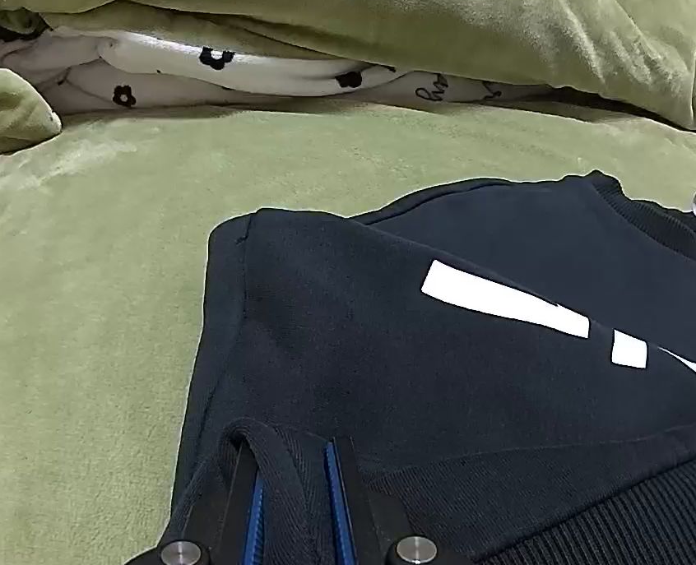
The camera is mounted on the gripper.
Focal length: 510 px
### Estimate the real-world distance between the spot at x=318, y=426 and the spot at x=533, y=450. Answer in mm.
56

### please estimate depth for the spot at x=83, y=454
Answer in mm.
133

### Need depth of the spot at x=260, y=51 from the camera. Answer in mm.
353

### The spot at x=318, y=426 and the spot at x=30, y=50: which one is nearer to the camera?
spot at x=318, y=426

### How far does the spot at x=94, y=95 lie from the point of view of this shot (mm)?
429

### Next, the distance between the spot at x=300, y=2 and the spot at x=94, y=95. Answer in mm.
240

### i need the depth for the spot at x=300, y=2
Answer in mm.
321

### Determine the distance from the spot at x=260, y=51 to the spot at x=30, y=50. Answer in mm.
245

